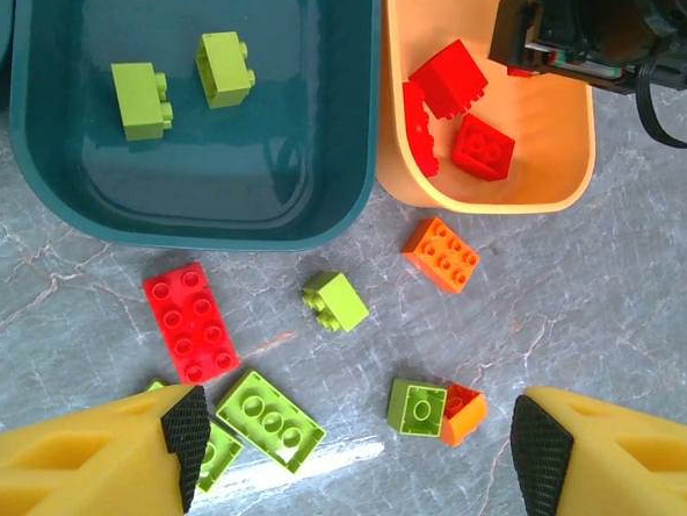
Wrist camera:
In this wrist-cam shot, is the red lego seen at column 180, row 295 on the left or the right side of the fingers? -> left
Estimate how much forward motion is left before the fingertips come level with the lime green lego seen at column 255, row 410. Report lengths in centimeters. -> about 12.8 centimeters
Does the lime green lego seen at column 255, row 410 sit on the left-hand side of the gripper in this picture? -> yes
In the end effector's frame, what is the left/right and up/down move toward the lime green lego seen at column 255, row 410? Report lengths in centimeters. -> 6.1 centimeters left; 13.7 centimeters down
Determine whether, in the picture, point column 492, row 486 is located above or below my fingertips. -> below
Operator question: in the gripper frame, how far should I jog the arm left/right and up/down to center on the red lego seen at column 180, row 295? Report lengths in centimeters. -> 9.7 centimeters left; 6.3 centimeters down
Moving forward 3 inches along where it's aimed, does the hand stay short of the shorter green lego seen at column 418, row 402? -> yes
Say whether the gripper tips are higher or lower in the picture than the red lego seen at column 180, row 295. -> lower
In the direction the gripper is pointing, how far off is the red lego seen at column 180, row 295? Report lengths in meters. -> about 0.137 meters
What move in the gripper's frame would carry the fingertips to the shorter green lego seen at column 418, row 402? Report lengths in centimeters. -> 3.9 centimeters right; 15.7 centimeters down; 15.6 centimeters forward
